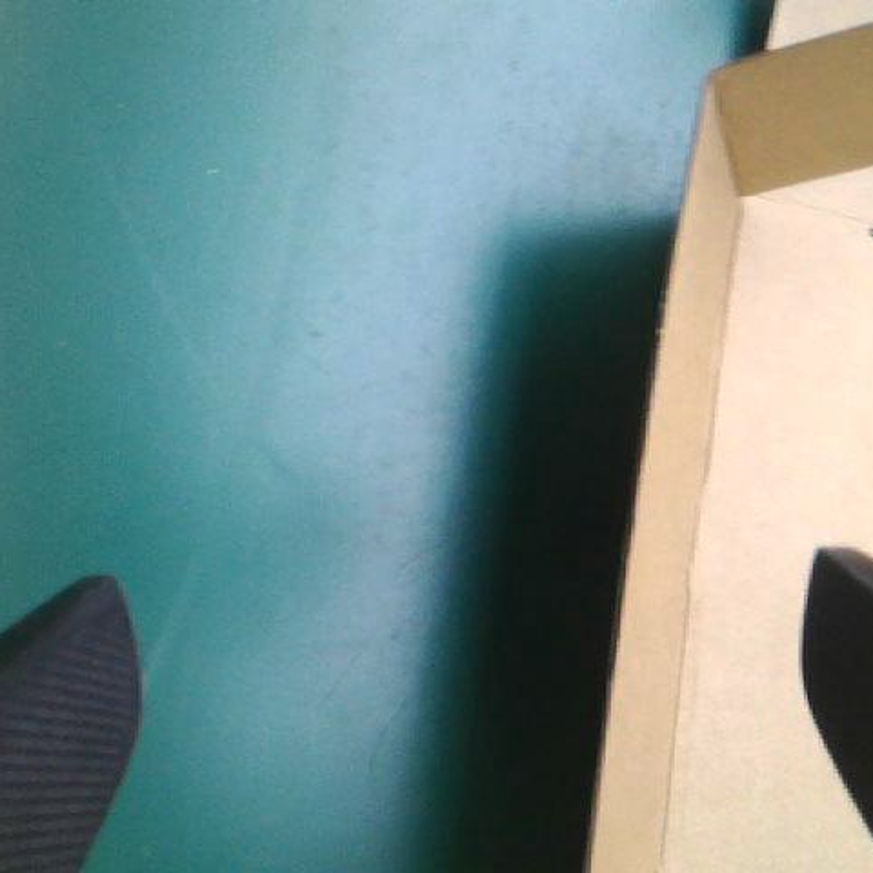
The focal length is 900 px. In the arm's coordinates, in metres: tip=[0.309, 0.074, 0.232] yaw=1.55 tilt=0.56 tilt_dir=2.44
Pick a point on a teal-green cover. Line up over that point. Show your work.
Teal-green cover: pixel (246, 366)
Going straight down, the gripper lands at: (265, 535)
Offset right in the picture: about -0.005 m
Offset up in the picture: about 0.050 m
Picture right, in the arm's axes = (cos(yaw), sin(yaw)) = (cos(1.55), sin(1.55)) = (0.021, 1.000)
Picture up, in the arm's axes = (-sin(yaw), cos(yaw)) = (-1.000, 0.021)
Move = offset right * picture right + offset up * picture up = -0.005 * (0.021, 1.000) + 0.050 * (-1.000, 0.021) = (-0.050, -0.004) m
Goal = tip + move = (0.309, 0.074) + (-0.050, -0.004) = (0.259, 0.070) m
Length of the move = sqrt((-0.050)^2 + (-0.004)^2) = 0.050 m
Lined up before the move (within 0.02 m)? 0.050 >= 0.02, so no
